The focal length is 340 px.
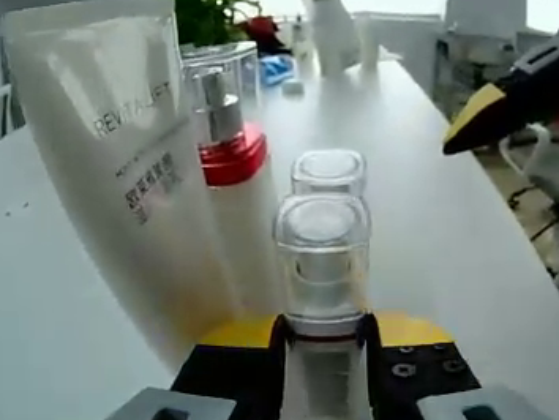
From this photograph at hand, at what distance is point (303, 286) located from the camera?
10.4 cm

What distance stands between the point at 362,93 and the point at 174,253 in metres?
0.647

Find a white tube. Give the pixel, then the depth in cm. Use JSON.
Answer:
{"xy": [127, 163], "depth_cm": 6.8}

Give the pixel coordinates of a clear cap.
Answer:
[324,255]

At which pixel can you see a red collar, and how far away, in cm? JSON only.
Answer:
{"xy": [236, 158], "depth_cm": 12.3}

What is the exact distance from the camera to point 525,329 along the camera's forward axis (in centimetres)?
16.5

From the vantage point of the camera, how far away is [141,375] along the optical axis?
0.582 feet

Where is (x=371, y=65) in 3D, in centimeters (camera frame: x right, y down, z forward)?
(26.7, -42.1, 88.7)

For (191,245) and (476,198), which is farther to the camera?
(476,198)

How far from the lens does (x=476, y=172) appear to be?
13.20 inches

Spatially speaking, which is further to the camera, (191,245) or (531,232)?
(531,232)

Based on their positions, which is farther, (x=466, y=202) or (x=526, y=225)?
(x=526, y=225)

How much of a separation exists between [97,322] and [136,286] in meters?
0.181

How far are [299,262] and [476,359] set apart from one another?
14.5 centimetres

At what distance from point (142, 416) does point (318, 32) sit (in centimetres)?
84.1

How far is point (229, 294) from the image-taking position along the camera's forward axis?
11.5 centimetres

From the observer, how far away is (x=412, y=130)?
1.500 feet

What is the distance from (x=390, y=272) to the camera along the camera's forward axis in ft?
0.768

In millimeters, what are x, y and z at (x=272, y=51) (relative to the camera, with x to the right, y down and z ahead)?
(-39, -651, 1272)

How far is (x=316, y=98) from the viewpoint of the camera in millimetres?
636
